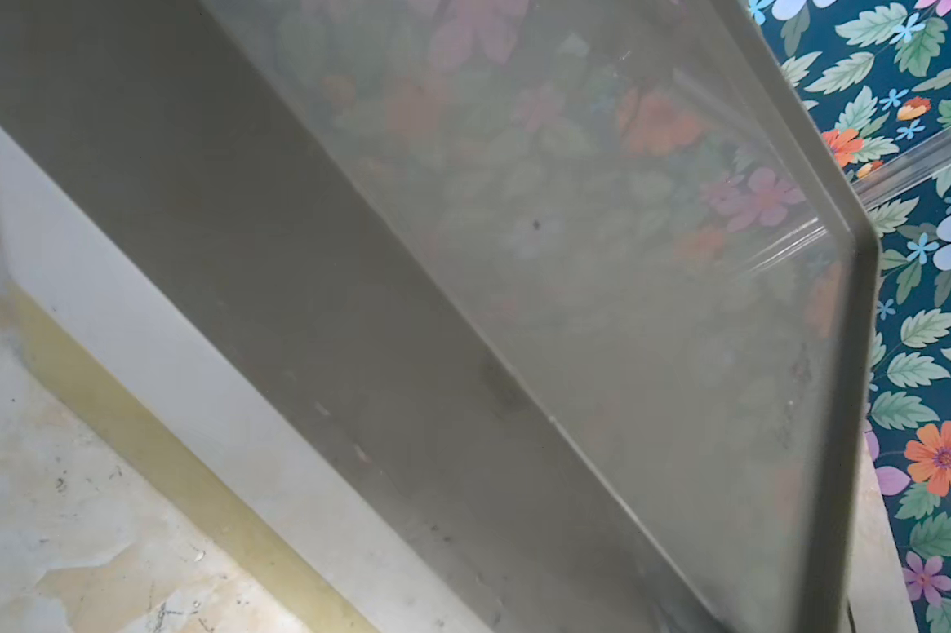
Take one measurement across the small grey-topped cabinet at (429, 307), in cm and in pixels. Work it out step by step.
Actual span ≈ 26.1 cm
Edges: (43, 307), (871, 307)
Span in the image = 871 − 43 = 828 px
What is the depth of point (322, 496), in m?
0.142
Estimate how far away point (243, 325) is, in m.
0.108
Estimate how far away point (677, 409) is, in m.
0.114
